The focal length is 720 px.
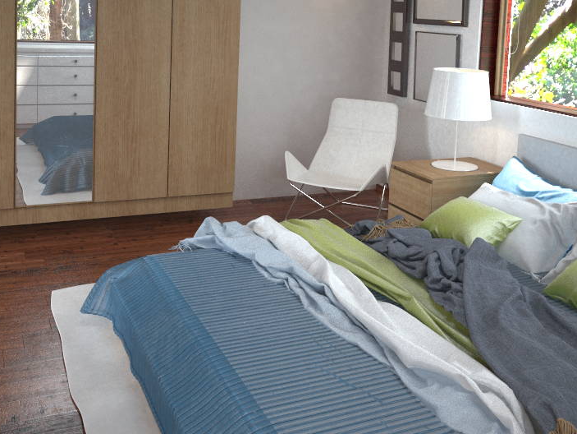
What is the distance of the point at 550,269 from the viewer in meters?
3.30

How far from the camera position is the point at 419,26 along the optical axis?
16.6ft

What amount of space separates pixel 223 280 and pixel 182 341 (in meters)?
0.50

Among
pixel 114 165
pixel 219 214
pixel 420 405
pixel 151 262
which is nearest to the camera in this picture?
pixel 420 405

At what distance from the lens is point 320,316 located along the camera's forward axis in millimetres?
2692

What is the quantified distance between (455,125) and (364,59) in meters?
1.06

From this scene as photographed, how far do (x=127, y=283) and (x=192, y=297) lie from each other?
43 centimetres

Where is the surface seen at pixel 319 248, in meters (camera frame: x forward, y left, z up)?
(3.22, -0.14, -0.13)

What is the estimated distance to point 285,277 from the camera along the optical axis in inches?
118

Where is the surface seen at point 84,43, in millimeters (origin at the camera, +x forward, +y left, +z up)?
(4091, 1189, 997)

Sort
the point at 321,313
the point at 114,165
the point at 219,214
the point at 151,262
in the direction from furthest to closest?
the point at 219,214 → the point at 114,165 → the point at 151,262 → the point at 321,313

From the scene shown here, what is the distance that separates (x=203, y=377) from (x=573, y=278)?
4.86 feet

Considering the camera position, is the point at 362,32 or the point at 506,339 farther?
the point at 362,32

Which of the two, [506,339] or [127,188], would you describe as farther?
[127,188]

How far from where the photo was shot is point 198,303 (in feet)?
9.30

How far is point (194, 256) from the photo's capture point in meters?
3.33

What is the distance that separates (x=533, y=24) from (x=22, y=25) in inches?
118

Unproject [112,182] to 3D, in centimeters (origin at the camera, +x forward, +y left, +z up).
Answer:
(438, 106, 21)

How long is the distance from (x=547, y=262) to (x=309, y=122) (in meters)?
2.54

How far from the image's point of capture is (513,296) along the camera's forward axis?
256cm

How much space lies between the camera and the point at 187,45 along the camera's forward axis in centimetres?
432

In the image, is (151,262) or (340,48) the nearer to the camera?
(151,262)

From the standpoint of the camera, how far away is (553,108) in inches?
160
